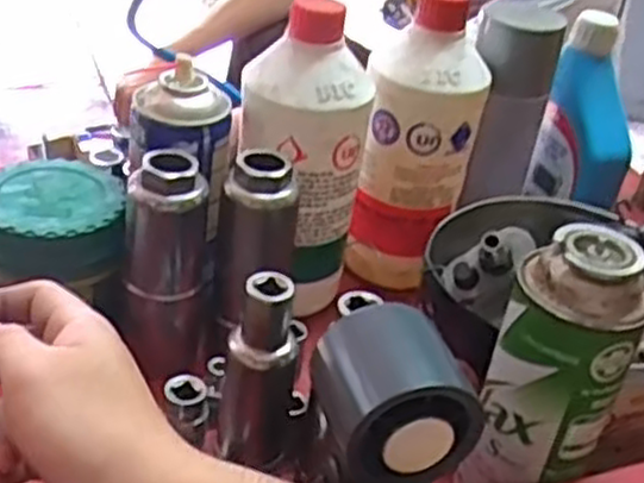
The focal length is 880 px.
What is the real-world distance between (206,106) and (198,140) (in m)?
0.028

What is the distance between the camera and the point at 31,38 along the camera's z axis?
2.400 metres

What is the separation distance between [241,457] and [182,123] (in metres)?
0.207

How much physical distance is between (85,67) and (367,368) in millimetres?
2089

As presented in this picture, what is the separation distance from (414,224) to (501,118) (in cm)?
10.3

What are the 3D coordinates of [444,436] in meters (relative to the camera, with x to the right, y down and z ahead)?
(0.049, 0.078, 0.356)

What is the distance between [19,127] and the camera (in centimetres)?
196.0

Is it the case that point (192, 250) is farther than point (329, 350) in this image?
Yes

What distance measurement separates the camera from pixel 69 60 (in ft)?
7.618

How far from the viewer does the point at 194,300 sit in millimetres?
570

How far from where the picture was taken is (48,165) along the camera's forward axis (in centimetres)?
59.6

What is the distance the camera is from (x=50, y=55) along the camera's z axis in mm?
2329

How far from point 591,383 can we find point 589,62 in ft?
1.134

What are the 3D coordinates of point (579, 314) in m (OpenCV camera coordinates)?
(0.121, 0.035, 0.420)

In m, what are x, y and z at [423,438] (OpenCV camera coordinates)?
(0.040, 0.079, 0.354)

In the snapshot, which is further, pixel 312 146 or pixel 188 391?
pixel 312 146

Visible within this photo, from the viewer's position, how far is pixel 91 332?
1.290 feet

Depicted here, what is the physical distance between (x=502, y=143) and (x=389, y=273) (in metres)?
0.133

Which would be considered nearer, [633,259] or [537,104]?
[633,259]

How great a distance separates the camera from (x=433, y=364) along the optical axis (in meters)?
0.368

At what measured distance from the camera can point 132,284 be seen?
546 millimetres

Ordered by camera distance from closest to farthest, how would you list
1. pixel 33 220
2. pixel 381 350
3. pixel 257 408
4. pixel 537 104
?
pixel 381 350, pixel 257 408, pixel 33 220, pixel 537 104

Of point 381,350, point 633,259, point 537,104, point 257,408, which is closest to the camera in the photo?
point 381,350
